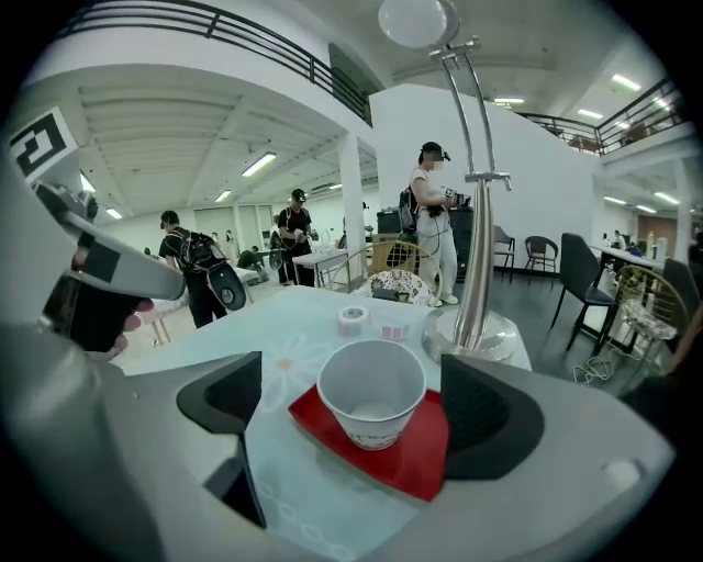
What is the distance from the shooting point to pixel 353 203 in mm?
2419

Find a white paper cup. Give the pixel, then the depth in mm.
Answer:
[372, 392], 147 mm

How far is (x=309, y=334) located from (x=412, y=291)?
0.61 metres

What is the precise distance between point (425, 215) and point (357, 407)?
4.775 ft

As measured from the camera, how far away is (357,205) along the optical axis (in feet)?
7.98

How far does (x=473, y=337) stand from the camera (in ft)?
0.65

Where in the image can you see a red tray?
(412,458)

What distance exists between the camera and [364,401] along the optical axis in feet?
0.49

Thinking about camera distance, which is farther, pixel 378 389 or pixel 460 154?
pixel 460 154

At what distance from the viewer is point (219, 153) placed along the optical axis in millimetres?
2070

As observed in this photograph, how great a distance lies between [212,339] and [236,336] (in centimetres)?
6.1

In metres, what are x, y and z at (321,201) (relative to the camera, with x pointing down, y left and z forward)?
(-2.528, 0.918, 5.204)

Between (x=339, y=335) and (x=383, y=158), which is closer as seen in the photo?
(x=339, y=335)

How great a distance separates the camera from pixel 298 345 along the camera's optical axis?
0.882 feet

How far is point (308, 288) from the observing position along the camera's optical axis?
0.53 meters

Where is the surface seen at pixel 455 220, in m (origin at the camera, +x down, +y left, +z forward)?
(-0.739, -1.374, 1.869)

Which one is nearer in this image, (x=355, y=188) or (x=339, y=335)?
(x=339, y=335)

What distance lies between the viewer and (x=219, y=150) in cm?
201.0

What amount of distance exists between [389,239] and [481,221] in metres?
2.13
